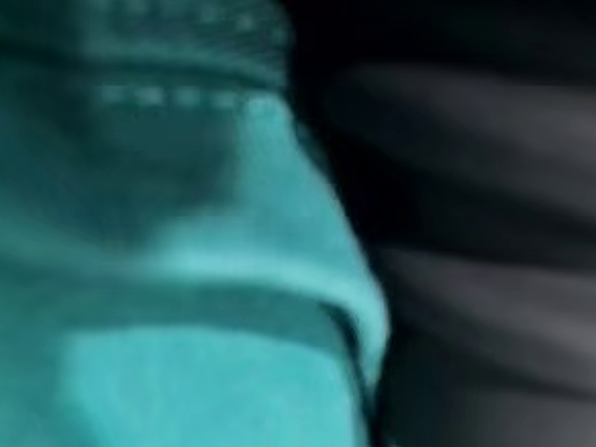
Input: Distance from camera to the spot at (125, 215): does it exceed 10cm?
Output: no
Input: Work out how far the spot at (170, 78) is from the camera's viewpoint. Use cm. Digits only.
Output: 6.6
Input: What depth does the camera see the spot at (550, 209) at, in cm? Digits only.
Output: 6.5
Input: distance camera the spot at (574, 362)
Use cm. Digits only.
Output: 6.8
